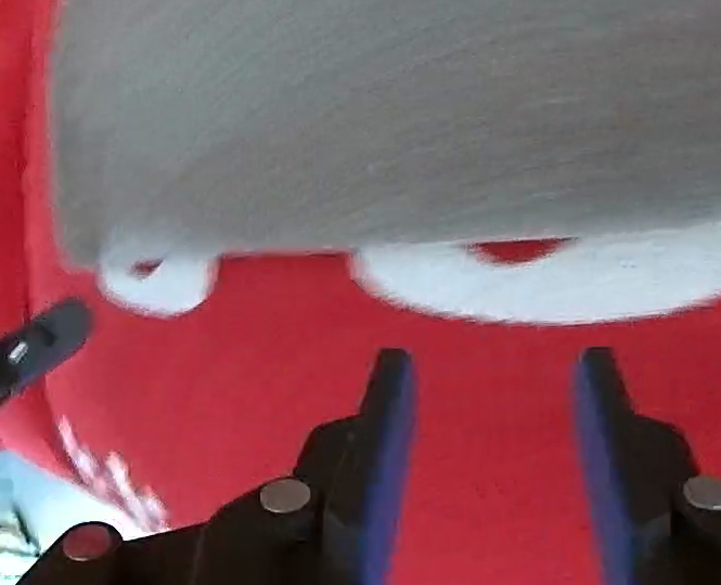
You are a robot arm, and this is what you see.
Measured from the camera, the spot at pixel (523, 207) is 16.0 cm away.
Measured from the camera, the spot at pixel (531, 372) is 16.9 cm away.
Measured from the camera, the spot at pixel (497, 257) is 17.1 cm away.
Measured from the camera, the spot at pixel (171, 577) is 8.2 cm away.
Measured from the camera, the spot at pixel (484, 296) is 17.6 cm away.
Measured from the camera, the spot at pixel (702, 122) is 12.8 cm away.
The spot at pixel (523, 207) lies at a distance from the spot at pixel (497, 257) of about 1.7 cm.
